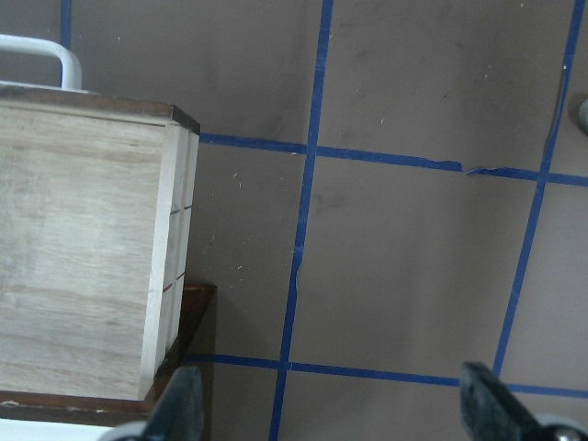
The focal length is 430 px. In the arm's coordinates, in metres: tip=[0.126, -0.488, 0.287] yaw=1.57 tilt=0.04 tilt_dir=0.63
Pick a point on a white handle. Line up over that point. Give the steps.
White handle: at (74, 75)
Where the gripper would land: (303, 239)
Gap right in the picture ≈ -0.216 m
Gap up in the picture ≈ 0.170 m
Picture right, in the arm's axes = (cos(yaw), sin(yaw)) = (cos(1.57), sin(1.57)) = (0.001, 1.000)
Picture up, in the arm's axes = (-sin(yaw), cos(yaw)) = (-1.000, 0.001)
Move = gap right × picture right + gap up × picture up = -0.216 × (0.001, 1.000) + 0.170 × (-1.000, 0.001) = (-0.170, -0.216) m
Target = tip + move = (0.126, -0.488) + (-0.170, -0.216) = (-0.044, -0.704) m
Distance to move = √((-0.170)² + (-0.216)²) = 0.275 m
Lined up before moving (within 0.02 m)? 0.275 ≥ 0.02, so no
